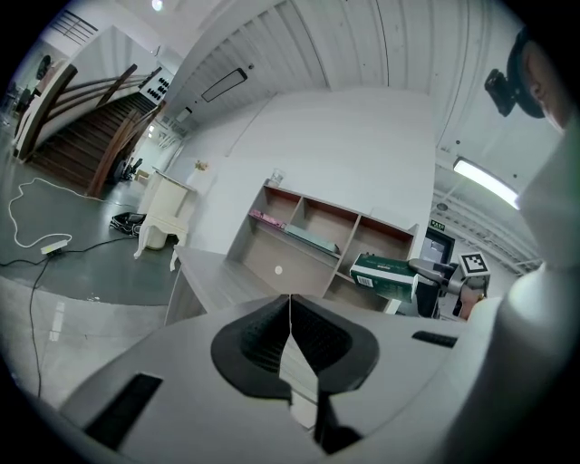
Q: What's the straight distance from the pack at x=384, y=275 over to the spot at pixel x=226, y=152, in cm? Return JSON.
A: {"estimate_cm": 198.0}
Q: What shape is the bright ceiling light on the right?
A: It is a long, narrow strip.
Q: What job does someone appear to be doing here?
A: Someone seems to be using hand-held grippers to handle packages at a shelf.
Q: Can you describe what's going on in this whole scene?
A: A wide fisheye view looks past dark gripper jaws toward a desk with a low shelf unit against a white wall, where a few packages sit. On the right, another gripper with a black-and-white marker is at a green and white package, and part of a person shows at the upper right edge. A wooden staircase, cables on the floor and a white corrugated ceiling fill out the room.
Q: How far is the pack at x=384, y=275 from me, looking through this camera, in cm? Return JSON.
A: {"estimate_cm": 27.5}
